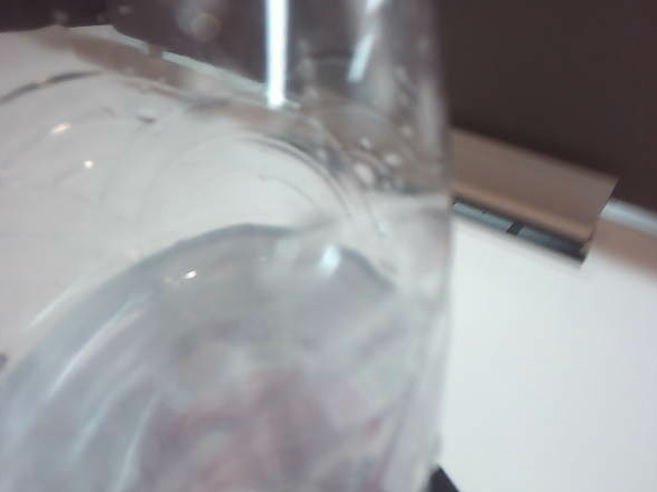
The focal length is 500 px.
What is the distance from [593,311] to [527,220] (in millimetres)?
150

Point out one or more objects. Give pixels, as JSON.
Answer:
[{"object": "bottle", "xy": [245, 317]}]

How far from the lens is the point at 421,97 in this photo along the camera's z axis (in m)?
0.586

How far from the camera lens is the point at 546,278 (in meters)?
0.437

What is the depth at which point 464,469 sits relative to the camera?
26.2 cm

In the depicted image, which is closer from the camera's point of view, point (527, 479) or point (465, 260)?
point (527, 479)

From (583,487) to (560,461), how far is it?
0.63 inches

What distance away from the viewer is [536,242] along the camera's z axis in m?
0.490

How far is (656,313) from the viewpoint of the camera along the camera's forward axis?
0.411 metres

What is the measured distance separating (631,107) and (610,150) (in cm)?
4.7

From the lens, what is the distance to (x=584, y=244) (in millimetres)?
498

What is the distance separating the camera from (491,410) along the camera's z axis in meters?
0.298

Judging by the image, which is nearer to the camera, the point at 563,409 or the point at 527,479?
the point at 527,479

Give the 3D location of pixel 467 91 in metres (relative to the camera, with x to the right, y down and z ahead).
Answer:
(0.157, -0.175, 0.574)

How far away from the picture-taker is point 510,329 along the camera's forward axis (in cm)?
36.8

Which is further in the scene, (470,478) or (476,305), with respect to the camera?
(476,305)

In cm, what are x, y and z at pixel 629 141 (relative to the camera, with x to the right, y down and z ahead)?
(30.4, -10.5, 51.3)

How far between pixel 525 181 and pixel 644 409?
29.9 cm
